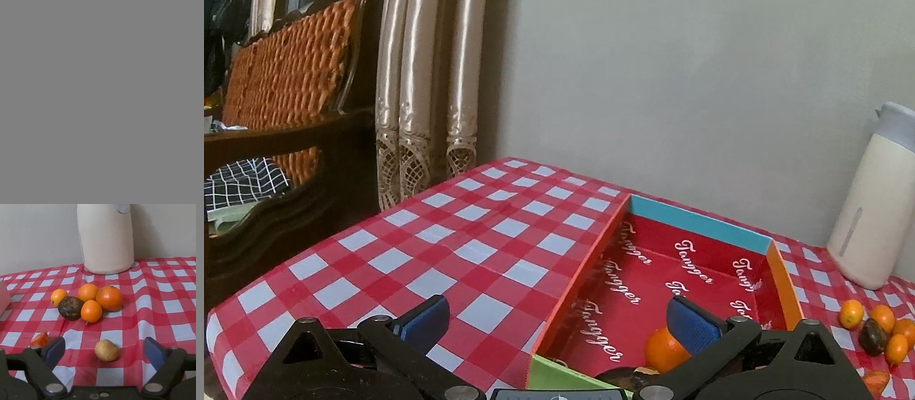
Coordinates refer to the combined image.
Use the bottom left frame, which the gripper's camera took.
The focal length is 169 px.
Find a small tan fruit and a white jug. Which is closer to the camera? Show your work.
Small tan fruit: pixel (107, 350), depth ≈ 17.7 cm
White jug: pixel (107, 228), depth ≈ 32.8 cm
Depths: 17.7 < 32.8
Answer: small tan fruit
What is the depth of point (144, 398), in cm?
5.2
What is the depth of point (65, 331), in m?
0.24
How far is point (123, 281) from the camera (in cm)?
35.1
